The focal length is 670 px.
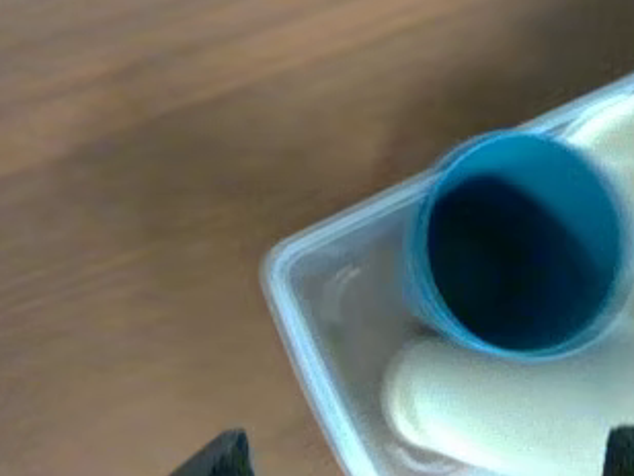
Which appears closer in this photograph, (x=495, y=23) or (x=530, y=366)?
(x=530, y=366)

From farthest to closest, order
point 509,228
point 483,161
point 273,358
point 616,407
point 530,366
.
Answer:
point 273,358 → point 509,228 → point 530,366 → point 483,161 → point 616,407

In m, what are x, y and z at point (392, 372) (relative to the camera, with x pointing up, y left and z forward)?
(-0.082, -0.047, 0.409)

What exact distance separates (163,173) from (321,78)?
0.414 feet

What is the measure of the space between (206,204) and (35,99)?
0.444 feet

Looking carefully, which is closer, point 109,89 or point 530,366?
point 530,366

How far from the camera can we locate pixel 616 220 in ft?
0.829

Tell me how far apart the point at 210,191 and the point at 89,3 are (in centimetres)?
16.1

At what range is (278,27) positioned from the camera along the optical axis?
48.7 centimetres

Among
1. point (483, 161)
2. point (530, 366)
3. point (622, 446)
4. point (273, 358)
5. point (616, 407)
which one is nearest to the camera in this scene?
point (622, 446)

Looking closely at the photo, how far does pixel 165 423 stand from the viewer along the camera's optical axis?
449 mm

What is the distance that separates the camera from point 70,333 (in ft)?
1.511

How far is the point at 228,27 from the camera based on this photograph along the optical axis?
1.605 feet

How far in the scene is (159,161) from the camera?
47.6 centimetres

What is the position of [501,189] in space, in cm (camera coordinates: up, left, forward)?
(2.5, -9.4, 33.0)

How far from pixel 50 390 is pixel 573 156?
35.8cm

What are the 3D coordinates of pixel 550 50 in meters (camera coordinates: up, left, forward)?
(0.141, -0.175, 0.475)

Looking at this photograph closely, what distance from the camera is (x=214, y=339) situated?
0.455 m

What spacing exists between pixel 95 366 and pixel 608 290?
1.085ft

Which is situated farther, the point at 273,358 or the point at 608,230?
the point at 273,358

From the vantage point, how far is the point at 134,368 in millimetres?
455

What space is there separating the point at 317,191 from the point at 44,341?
0.648 ft

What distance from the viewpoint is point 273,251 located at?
46.2cm
